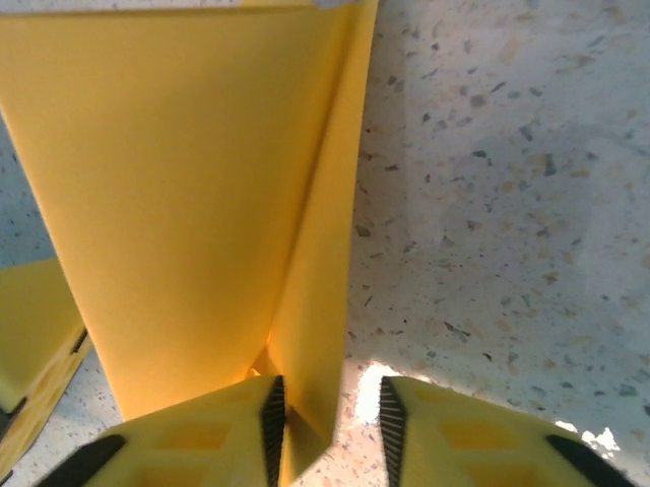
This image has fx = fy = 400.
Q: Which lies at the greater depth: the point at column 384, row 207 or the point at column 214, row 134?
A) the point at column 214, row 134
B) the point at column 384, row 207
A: B
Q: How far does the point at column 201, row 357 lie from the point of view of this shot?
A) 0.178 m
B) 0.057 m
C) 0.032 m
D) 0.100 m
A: D
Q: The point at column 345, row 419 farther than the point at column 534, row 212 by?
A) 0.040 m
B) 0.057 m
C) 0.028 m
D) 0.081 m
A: C
